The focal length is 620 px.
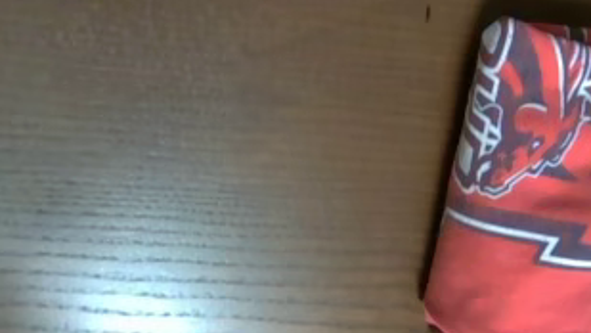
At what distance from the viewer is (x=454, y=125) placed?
26.8 centimetres

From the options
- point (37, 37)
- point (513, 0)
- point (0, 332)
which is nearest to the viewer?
point (37, 37)

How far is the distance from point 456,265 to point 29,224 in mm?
170

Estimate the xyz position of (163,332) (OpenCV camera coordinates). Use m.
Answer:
(-0.056, 0.070, 0.258)

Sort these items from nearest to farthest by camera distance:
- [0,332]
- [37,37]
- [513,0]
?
1. [37,37]
2. [0,332]
3. [513,0]

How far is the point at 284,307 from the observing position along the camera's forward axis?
270 millimetres

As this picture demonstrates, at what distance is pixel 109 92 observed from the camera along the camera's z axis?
22.7 centimetres

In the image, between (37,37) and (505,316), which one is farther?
(505,316)

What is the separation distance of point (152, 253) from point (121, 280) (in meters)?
0.016

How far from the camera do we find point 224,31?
232 mm

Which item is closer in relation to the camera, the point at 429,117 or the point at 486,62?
the point at 486,62

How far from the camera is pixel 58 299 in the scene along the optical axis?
0.242m

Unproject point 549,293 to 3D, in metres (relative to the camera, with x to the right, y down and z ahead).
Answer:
(0.104, 0.052, 0.251)

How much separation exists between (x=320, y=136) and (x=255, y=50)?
0.043m

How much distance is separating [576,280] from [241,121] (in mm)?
150

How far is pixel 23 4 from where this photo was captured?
0.212 meters

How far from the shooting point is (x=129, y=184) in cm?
23.7

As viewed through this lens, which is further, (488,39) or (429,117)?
(429,117)

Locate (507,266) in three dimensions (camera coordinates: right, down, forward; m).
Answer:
(0.086, 0.041, 0.249)

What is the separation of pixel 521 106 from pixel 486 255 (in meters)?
0.060

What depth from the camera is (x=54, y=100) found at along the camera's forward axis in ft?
0.729

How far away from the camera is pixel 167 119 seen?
235mm

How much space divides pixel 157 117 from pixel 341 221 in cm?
8.8
